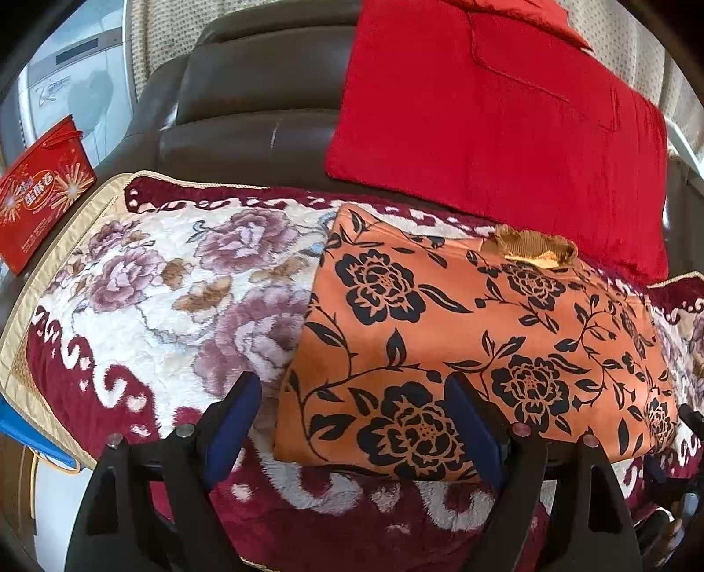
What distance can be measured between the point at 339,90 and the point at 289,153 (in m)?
0.16

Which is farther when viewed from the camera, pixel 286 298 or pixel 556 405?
pixel 286 298

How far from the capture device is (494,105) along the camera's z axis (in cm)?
34.8

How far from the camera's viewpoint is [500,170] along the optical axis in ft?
1.26

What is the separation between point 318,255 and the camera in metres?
0.28

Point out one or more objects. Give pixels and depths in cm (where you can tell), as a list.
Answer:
- dark brown leather sofa (254, 96): 42.2 cm
- pocket (524, 55)
- red gift box (39, 198)

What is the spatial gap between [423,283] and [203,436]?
0.20 meters

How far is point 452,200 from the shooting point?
1.370ft

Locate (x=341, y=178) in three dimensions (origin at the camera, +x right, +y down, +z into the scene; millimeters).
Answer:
(-16, -203, 422)

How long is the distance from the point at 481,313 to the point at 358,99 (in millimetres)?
405

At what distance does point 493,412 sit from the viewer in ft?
0.25

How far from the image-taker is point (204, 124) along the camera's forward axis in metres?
0.44

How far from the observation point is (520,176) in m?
0.38

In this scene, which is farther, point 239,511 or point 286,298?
point 286,298

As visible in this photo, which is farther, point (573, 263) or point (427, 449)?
point (573, 263)

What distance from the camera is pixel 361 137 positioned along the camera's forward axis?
1.292 ft

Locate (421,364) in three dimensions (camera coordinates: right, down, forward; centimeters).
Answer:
(5.1, 4.7, 18.6)

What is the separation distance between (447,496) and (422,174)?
17.27 inches
